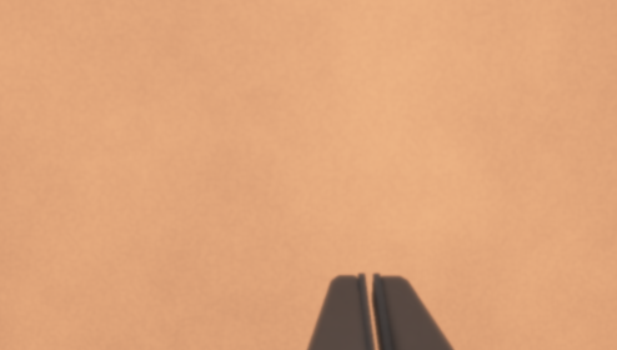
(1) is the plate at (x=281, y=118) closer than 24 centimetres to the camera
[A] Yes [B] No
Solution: A
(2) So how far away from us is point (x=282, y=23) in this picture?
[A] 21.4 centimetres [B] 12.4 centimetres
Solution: B
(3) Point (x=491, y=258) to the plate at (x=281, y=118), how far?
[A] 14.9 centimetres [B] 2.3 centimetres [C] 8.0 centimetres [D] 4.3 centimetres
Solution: D
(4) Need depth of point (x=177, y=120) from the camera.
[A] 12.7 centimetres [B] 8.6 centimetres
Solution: A
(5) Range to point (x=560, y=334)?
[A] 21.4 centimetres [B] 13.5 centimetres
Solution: B
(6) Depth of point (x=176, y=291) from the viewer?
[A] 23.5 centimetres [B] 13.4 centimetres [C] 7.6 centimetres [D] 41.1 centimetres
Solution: B
